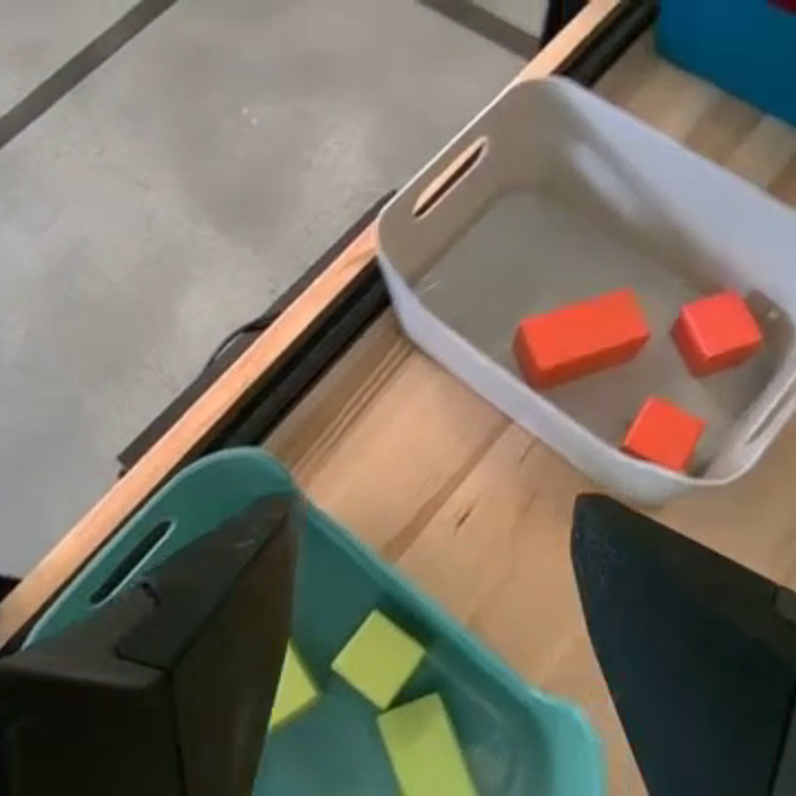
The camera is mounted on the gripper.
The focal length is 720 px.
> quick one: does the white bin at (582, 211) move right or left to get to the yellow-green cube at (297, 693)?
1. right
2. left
2
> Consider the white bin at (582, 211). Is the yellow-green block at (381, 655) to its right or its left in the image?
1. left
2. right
1
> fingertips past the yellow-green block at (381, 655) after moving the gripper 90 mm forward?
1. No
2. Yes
1
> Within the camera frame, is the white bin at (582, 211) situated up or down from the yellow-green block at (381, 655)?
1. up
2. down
1
